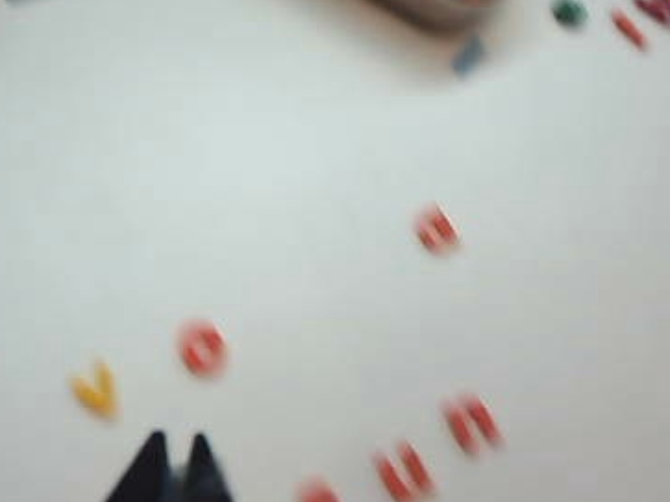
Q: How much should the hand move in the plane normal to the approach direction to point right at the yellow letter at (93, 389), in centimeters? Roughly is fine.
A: 8 left; 25 down
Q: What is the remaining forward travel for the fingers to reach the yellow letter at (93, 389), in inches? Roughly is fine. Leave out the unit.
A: 10
